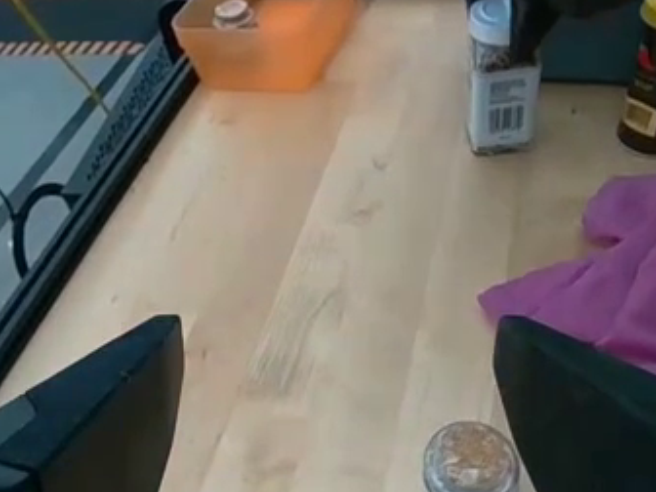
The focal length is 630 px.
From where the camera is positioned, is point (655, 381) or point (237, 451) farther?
point (237, 451)

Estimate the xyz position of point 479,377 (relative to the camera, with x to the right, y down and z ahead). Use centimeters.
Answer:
(8.3, 7.3, 35.7)

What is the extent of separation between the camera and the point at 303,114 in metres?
0.546

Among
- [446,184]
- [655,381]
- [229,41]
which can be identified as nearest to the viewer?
[655,381]

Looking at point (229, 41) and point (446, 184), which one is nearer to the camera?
point (446, 184)

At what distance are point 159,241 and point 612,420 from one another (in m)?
0.420

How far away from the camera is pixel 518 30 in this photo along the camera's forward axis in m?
0.383

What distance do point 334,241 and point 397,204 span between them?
0.177 feet

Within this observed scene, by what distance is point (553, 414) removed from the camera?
0.090 m

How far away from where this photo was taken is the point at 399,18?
0.627 meters

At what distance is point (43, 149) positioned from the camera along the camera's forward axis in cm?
203.9

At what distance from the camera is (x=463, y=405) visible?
348mm

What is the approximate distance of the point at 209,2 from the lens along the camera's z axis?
602 mm

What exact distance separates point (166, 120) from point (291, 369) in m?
0.290

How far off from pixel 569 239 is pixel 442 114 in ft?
0.518

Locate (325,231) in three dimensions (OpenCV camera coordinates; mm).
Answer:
(-3, -10, 448)

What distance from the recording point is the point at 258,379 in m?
0.374

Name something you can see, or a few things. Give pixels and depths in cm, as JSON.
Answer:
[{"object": "brownish jar", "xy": [471, 479], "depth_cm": 26.3}]
